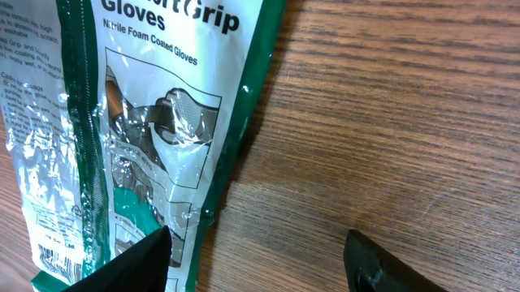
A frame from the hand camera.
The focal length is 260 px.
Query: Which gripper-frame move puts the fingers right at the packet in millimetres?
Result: 44mm to the left; 55mm up; 24mm forward
